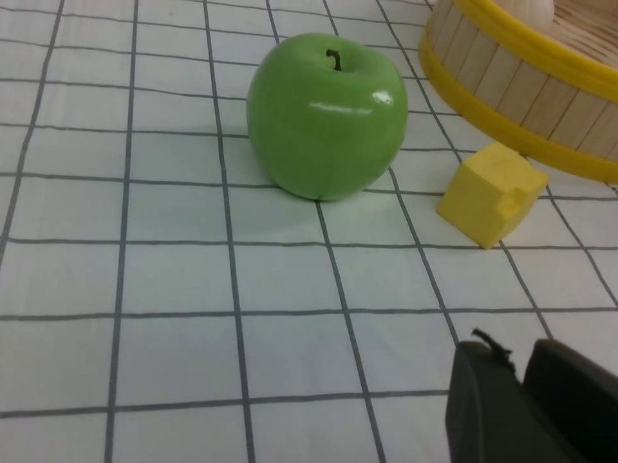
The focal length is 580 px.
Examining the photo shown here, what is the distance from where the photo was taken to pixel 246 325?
0.244 metres

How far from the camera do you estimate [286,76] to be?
0.876 ft

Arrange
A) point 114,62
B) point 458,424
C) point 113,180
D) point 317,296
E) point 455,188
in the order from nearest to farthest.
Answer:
point 458,424
point 317,296
point 113,180
point 455,188
point 114,62

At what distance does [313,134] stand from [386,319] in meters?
0.091

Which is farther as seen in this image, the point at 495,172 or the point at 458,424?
the point at 495,172

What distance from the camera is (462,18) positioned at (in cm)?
38.3

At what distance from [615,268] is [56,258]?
0.934ft

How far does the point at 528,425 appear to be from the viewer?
88 mm

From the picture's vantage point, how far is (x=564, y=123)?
360 mm

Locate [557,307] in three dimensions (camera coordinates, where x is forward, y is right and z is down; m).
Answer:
(0.294, 0.123, 0.038)

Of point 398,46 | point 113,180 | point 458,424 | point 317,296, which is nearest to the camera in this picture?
point 458,424

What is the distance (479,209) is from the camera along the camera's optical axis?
0.303 m

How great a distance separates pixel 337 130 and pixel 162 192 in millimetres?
92

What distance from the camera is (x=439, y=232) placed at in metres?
0.313

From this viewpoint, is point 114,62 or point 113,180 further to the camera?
point 114,62

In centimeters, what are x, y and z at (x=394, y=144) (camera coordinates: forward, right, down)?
(28.5, 4.1, -4.2)

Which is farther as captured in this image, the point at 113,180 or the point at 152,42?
the point at 152,42

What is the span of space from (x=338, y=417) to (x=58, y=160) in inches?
7.25

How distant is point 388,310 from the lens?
26.8 centimetres

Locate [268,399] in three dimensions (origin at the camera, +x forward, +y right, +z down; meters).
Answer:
(0.223, -0.016, 0.065)

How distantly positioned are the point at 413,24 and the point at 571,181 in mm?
193

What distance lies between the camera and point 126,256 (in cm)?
25.5

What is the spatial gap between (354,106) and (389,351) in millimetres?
110
